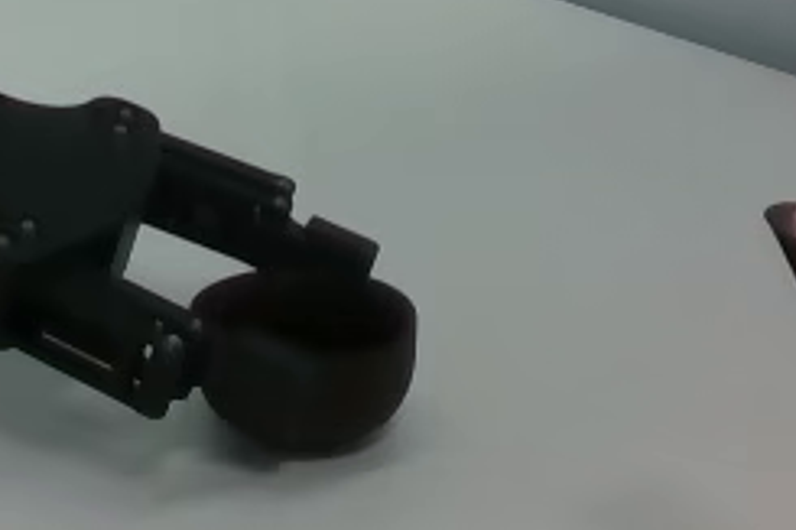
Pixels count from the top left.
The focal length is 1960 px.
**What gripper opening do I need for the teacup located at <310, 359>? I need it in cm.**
4.8 cm

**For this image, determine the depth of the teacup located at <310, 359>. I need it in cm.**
42.4 cm

